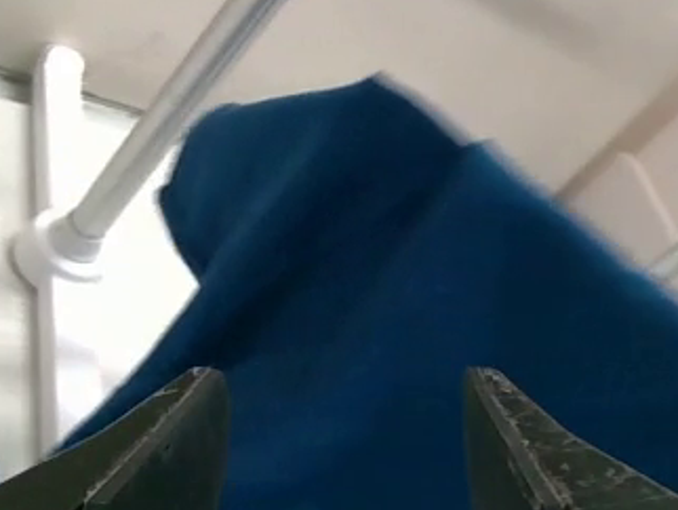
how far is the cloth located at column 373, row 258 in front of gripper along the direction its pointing About 7.2cm, forward only.
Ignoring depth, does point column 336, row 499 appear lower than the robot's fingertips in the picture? Yes.
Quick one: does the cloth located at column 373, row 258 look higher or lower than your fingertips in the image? The cloth located at column 373, row 258 is higher in the image.
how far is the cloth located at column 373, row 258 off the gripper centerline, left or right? 0.7cm to the right, approximately.
